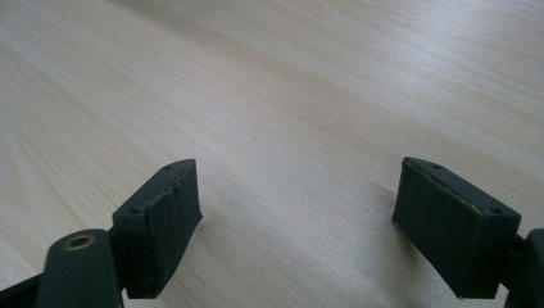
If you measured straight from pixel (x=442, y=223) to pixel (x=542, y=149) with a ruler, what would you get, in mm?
approximately 85 mm
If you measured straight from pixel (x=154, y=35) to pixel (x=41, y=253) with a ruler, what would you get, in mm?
approximately 129 mm
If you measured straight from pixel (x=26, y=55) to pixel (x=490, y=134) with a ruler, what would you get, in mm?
approximately 254 mm
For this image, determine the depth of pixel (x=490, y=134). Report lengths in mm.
approximately 120 mm
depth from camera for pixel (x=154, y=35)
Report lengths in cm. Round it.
approximately 17 cm
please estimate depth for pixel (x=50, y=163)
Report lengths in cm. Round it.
approximately 13 cm
